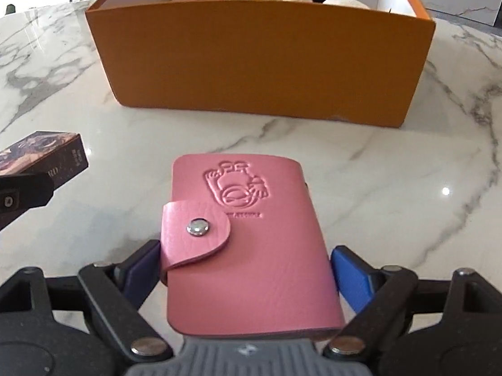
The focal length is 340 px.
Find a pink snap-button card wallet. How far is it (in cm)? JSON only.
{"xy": [251, 226], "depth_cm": 12.7}
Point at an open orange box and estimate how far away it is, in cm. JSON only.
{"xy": [255, 55], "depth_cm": 26.6}
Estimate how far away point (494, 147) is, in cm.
28.5
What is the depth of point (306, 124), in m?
0.310
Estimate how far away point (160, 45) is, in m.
0.269
